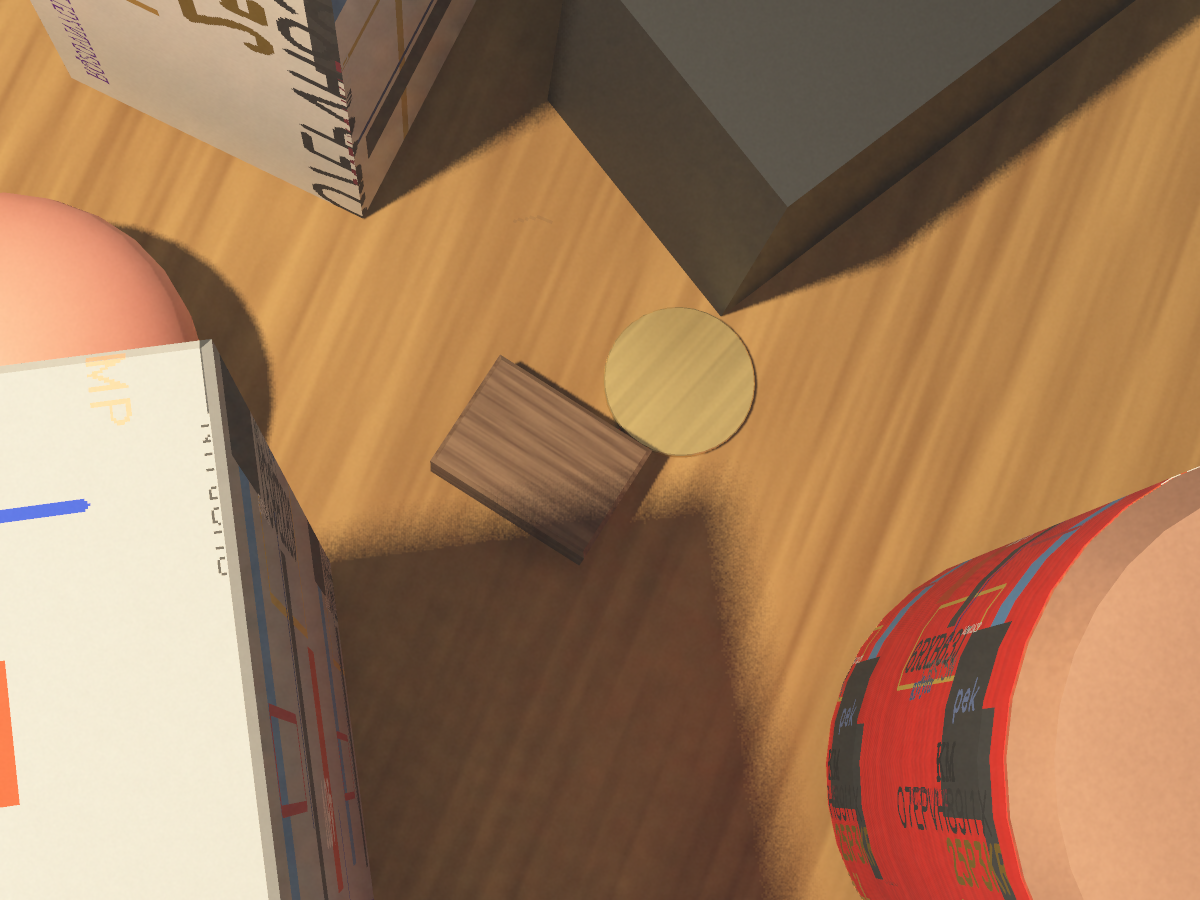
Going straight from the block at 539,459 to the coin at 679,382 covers 1.2 in.
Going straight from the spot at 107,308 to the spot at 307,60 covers 1.7 in.
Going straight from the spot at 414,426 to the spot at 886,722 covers 3.7 in.
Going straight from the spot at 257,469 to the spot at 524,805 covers 5.6 in.
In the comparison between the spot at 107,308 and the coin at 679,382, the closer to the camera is the spot at 107,308.
